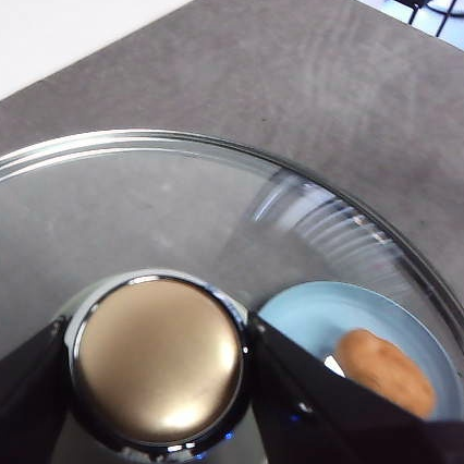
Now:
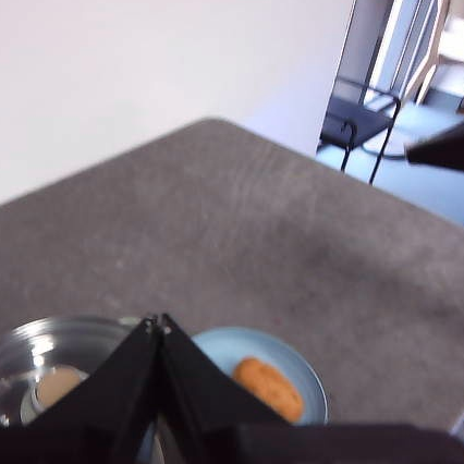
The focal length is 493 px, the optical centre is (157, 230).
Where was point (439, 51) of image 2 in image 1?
out of view
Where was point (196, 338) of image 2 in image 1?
[278, 291]
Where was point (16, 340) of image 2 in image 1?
hidden
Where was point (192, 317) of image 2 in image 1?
[268, 261]
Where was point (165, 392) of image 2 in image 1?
on the gripper
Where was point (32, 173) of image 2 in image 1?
[40, 54]
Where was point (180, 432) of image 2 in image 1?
on the gripper
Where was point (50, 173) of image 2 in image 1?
[64, 52]
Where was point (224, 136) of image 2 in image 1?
out of view
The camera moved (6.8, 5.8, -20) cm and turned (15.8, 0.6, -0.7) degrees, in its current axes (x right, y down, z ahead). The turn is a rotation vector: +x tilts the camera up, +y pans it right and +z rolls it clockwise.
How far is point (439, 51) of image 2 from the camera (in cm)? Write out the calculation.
In image 1: out of view, so can't triangulate
Estimated depth ≈ 269.7 cm
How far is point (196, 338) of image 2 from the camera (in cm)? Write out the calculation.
In image 1: (278, 291)
Lens distortion: small
Without the rotation = (278, 291) rotated by (-15.8, -0.6, 0.7) degrees = (280, 439)
Parallax in y = 439 - 338 = 101 px
Pixels from centre = 439 - 230 = 209 px
Depth = (focal length * move down - pixels from centre * move ahead) / parallax = (493 * 5.8 - 209 * (-20)) / 101 = (2859.4 - (-4180)) / 101 = 7039.4 / 101 = 69.7 cm
